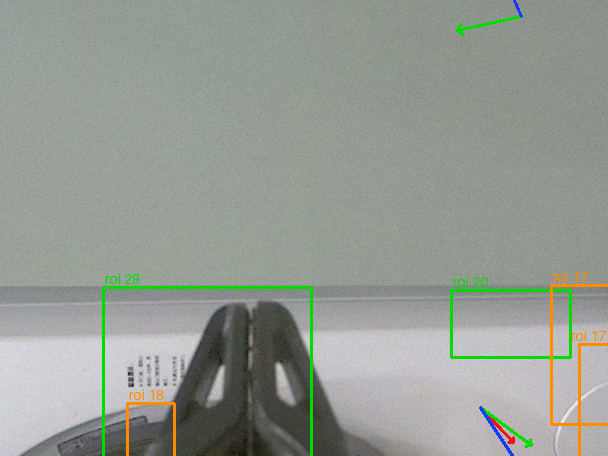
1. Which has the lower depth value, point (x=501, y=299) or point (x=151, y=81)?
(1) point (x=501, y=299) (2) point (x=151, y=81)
(2) point (x=151, y=81)
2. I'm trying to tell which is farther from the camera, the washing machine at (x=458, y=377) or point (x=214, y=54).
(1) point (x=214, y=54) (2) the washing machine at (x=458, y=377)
(2) the washing machine at (x=458, y=377)
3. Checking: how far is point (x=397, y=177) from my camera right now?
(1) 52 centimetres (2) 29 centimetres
(1) 52 centimetres
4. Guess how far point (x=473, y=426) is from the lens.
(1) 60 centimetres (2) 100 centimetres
(1) 60 centimetres
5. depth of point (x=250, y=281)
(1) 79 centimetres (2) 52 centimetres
(2) 52 centimetres
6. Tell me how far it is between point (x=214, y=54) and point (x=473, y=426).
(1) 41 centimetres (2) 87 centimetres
(1) 41 centimetres
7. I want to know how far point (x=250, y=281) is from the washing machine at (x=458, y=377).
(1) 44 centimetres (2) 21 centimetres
(2) 21 centimetres
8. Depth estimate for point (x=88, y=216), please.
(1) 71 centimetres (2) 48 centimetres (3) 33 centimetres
(2) 48 centimetres
